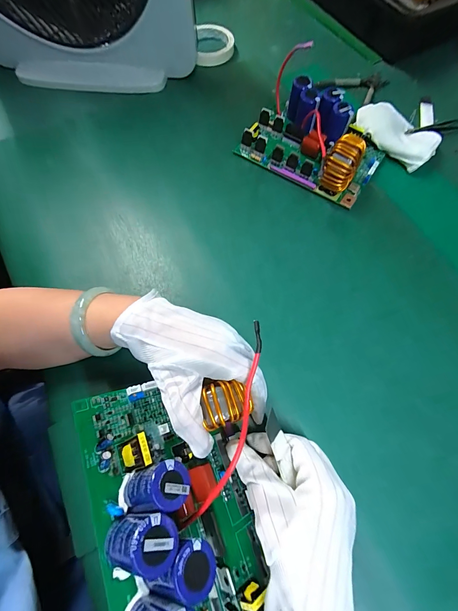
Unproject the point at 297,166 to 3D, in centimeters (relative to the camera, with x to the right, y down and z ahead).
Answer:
(9.9, -20.1, 40.9)

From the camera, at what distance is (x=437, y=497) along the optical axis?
274 millimetres

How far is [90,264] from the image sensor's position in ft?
1.211

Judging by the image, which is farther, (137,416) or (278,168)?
(278,168)

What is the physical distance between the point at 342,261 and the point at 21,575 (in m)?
0.463

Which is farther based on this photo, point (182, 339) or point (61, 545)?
point (61, 545)

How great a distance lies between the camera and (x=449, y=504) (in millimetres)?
272

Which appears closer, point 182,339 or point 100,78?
point 182,339

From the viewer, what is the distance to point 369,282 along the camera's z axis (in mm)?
358

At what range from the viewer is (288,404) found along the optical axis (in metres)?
0.312

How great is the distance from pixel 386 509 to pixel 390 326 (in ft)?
0.617

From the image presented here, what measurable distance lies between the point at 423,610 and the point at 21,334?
1.438ft

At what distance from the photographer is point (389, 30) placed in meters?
0.473

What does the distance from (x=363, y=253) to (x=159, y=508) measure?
13.84 inches

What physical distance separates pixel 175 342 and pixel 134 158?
0.333 m

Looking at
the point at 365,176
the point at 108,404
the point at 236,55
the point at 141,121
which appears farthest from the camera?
the point at 236,55

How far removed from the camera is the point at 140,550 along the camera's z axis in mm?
162

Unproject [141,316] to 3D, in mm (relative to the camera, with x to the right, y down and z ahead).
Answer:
(-77, 9, 247)

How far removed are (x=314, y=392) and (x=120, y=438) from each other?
0.667ft

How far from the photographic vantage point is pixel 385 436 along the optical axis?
11.56 inches

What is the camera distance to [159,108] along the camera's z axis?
1.548 feet

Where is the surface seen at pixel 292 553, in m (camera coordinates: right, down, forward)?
(0.044, 0.169, 0.193)

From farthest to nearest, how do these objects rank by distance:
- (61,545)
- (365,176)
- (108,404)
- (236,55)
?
(236,55)
(365,176)
(61,545)
(108,404)
